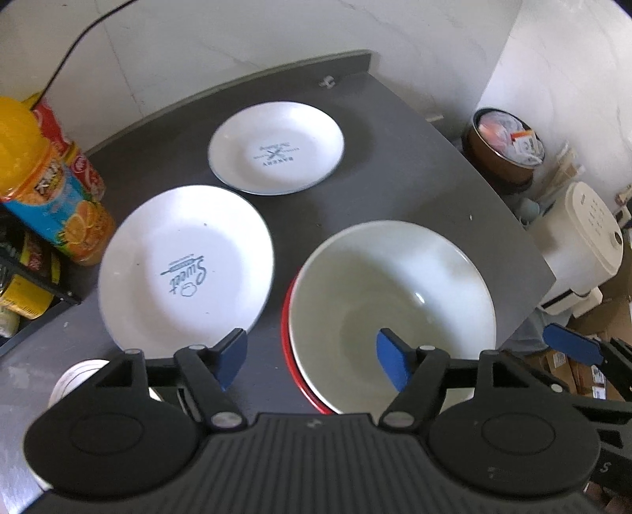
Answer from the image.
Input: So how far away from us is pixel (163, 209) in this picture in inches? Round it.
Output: ~12 inches.
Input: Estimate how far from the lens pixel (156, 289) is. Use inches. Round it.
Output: ~12 inches.
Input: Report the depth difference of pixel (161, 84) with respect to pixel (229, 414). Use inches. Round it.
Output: ~11 inches.
